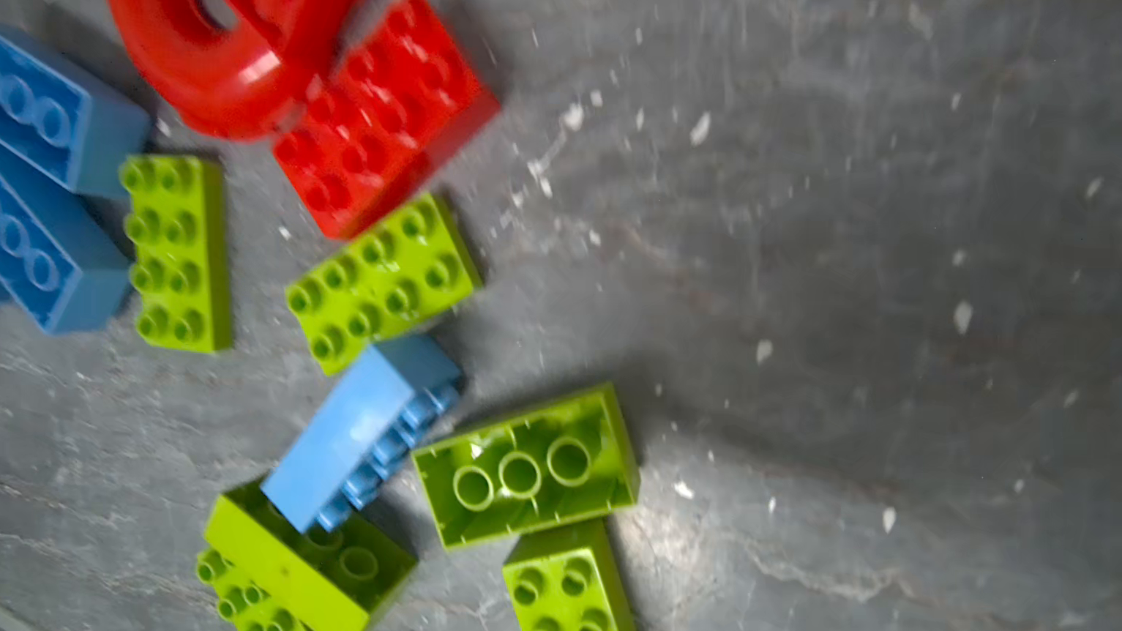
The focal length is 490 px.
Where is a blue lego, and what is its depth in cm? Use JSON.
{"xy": [372, 420], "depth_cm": 14.4}
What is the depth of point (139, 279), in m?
0.179
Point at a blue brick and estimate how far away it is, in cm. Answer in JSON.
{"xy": [50, 255], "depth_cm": 17.5}
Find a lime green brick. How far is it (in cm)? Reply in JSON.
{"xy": [173, 225], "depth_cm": 17.2}
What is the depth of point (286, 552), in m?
0.160
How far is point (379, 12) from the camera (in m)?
0.155
